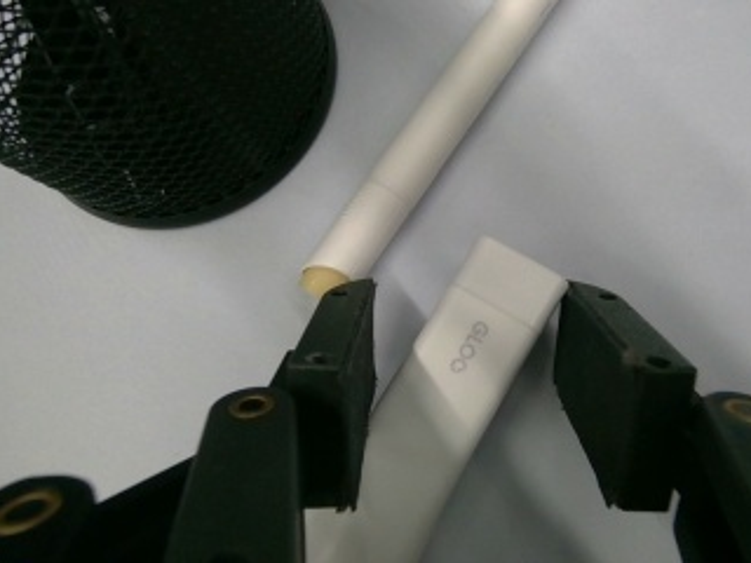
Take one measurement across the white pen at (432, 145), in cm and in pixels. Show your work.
Actual size: about 1.2 cm
Opposite edges: (405, 127), (447, 156)
Size in the image = sqrt((447 - 405)^2 + (156 - 127)^2) = 51 px
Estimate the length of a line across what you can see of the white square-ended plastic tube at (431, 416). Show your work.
Actual size: about 1.8 cm
Opposite edges: (387, 392), (477, 441)
Size in the image = sqrt((477 - 387)^2 + (441 - 392)^2) = 102 px
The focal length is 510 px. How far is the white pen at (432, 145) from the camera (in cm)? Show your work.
Depth = focal length * actual size / size in the image = 510 * 1.2 / 51 = 12.0 cm
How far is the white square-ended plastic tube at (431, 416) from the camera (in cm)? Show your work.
Depth = focal length * actual size / size in the image = 510 * 1.8 / 102 = 9.0 cm
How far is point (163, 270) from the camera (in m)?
0.12
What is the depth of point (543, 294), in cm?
9.5
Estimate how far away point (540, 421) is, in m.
0.11
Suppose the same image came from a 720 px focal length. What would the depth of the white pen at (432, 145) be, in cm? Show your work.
Depth = focal length * actual size / size in the image = 720 * 1.2 / 51 = 16.9 cm
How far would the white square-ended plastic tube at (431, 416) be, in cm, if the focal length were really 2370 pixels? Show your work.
Depth = focal length * actual size / size in the image = 2370 * 1.8 / 102 = 41.8 cm
